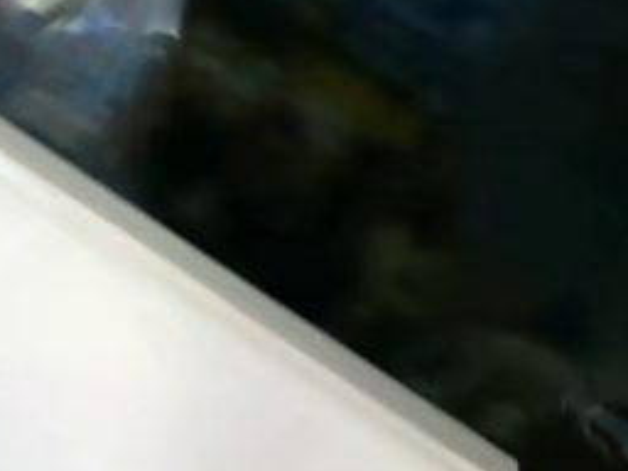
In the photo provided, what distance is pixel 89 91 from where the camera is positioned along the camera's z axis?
0.682 metres

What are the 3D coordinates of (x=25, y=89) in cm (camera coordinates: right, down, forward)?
(-25.4, -12.9, 66.7)

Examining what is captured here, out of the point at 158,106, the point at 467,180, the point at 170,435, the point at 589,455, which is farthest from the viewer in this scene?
the point at 467,180

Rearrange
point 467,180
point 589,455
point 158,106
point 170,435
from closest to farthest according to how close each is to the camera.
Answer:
1. point 589,455
2. point 170,435
3. point 158,106
4. point 467,180

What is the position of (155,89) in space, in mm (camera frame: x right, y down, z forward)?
(-141, -131, 698)

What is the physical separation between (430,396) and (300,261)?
16.8cm

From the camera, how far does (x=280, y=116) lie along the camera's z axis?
729 millimetres

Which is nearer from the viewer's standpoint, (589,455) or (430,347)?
(589,455)

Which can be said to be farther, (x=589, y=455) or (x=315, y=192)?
(x=315, y=192)

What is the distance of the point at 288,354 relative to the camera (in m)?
0.639

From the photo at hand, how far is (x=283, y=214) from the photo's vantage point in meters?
0.736

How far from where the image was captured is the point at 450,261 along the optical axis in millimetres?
774

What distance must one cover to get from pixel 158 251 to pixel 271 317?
0.347ft

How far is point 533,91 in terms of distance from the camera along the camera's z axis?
775mm

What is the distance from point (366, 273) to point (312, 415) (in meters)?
0.160

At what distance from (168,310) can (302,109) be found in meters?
0.233

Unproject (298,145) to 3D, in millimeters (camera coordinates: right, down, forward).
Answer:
(-17, -82, 735)

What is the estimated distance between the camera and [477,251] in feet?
2.555

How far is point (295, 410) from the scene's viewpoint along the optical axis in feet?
2.111

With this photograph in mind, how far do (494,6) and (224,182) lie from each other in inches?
11.55

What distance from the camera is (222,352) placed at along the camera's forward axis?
62.7 cm

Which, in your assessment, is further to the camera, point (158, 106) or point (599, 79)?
point (599, 79)

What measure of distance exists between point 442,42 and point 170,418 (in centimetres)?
41.1
